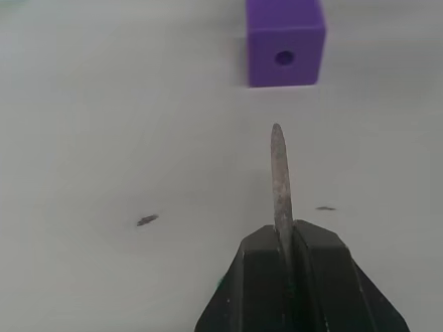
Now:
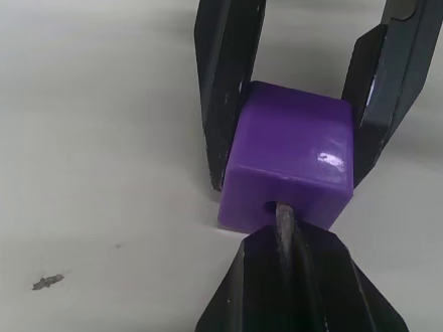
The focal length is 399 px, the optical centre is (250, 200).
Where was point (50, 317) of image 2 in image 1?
[156, 242]
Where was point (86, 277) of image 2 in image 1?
[178, 213]
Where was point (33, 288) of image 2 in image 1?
[138, 224]
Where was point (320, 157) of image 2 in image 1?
moved
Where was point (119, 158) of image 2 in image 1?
[192, 123]
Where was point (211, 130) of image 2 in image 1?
moved
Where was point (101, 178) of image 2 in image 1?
[180, 139]
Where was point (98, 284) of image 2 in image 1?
[188, 217]
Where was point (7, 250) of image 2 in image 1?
[117, 196]
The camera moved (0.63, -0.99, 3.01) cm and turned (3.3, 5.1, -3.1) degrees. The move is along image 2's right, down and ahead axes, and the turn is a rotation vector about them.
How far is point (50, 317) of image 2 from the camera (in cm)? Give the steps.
In image 1: (156, 242)
Lens distortion: small
With the camera's turn undone = (156, 242) rotated by (-3.3, -5.1, 3.1) degrees = (114, 260)
Shift in x = 114 - 50 = 64 px
Pixels from centre = 114 - 250 = -136 px
Depth = (focal length × move right - pixels from centre × move ahead) / shift = (399 × 0.63 - (-136) × 3.01) / 64 = (251.37 - (-409.36)) / 64 = 660.73 / 64 = 10.3 cm
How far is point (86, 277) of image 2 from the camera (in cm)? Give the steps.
In image 1: (178, 213)
Lens distortion: small
With the camera's turn undone = (178, 213) rotated by (-3.3, -5.1, 3.1) degrees = (139, 232)
Shift in x = 139 - 86 = 53 px
Pixels from centre = 139 - 250 = -111 px
Depth = (focal length × move right - pixels from centre × move ahead) / shift = (399 × 0.63 - (-111) × 3.01) / 53 = (251.37 - (-334.11)) / 53 = 585.48 / 53 = 11.0 cm
